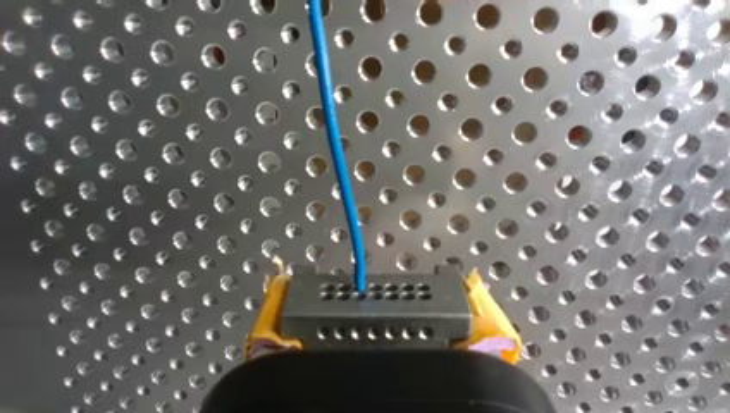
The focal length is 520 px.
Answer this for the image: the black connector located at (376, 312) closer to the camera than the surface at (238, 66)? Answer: yep
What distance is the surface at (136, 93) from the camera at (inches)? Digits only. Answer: 8.2
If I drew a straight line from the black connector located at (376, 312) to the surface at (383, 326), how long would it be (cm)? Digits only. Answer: 0.3
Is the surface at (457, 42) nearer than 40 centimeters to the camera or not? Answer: yep
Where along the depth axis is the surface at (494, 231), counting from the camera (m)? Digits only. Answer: 0.217
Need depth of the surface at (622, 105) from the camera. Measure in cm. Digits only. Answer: 19.2
